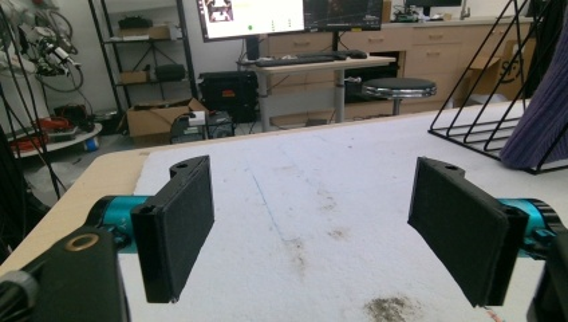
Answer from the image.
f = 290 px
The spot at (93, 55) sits 109 in from the camera.
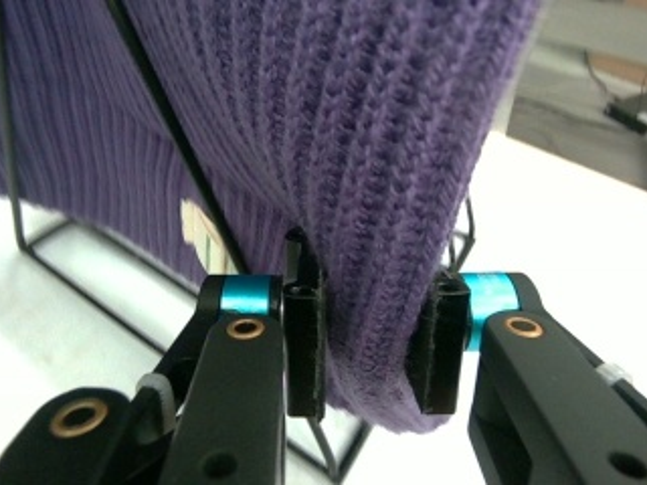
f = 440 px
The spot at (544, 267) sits 10 in from the camera.
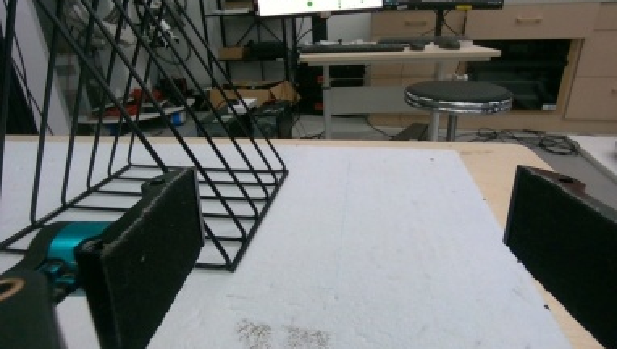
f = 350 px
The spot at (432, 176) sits 14 in from the camera.
